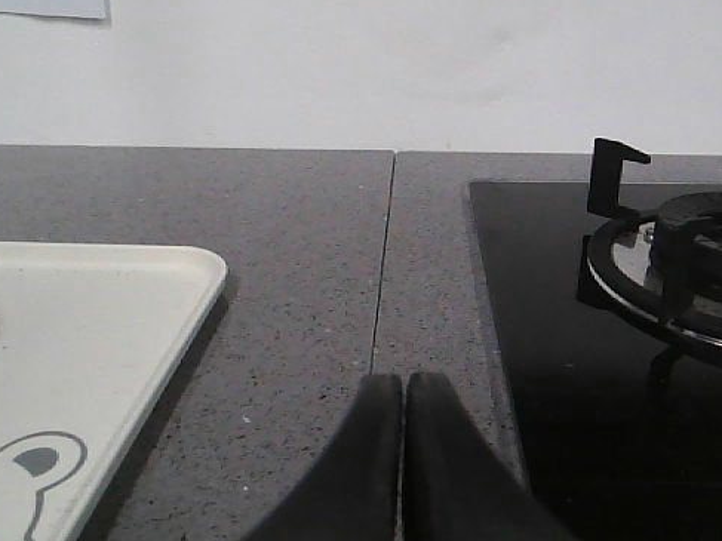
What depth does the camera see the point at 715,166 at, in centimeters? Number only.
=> 63.3
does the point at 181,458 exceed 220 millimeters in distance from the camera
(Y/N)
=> Y.
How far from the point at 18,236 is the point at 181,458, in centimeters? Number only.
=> 27.8
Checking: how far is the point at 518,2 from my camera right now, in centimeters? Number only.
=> 61.5
